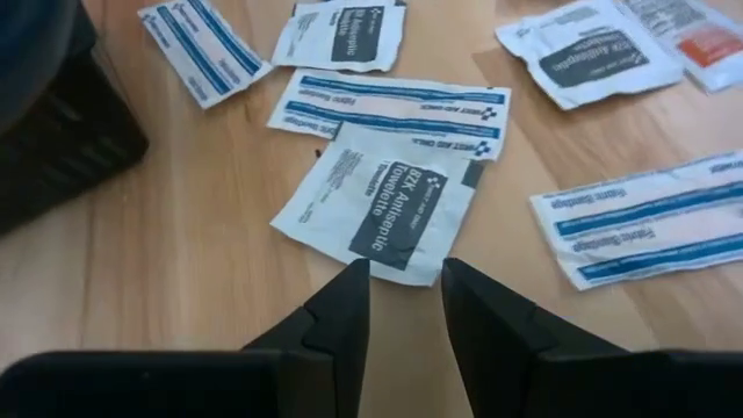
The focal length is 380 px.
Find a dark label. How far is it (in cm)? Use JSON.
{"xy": [386, 239], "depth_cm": 12.5}
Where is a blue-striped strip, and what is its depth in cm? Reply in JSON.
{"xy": [192, 48], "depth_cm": 18.2}
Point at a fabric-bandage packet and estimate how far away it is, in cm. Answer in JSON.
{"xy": [643, 225], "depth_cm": 11.8}
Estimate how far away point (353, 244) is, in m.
0.13
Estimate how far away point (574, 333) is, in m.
0.06
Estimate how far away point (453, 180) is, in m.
0.13
